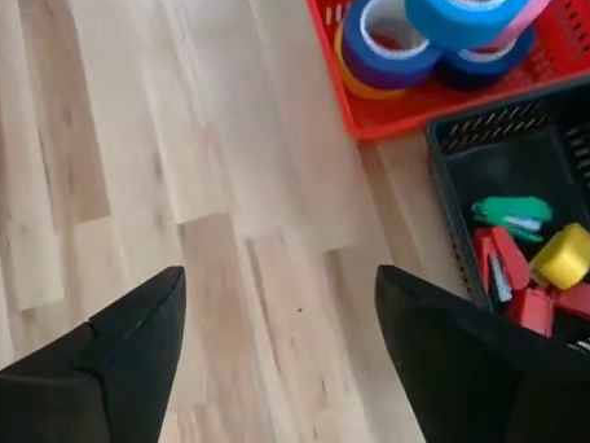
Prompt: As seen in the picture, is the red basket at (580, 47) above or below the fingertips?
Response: In the picture, the red basket at (580, 47) is above the fingertips.

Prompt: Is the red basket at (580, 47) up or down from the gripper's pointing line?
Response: Move up.

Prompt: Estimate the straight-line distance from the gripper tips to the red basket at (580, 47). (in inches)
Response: Distance is 9.9 in.

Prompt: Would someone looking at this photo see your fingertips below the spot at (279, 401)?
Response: No.

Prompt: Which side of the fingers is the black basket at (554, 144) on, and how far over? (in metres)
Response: For the black basket at (554, 144): 0.185 m right.

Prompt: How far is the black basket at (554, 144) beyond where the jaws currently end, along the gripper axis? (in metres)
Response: Roughly 0.167 m ahead of the tips.

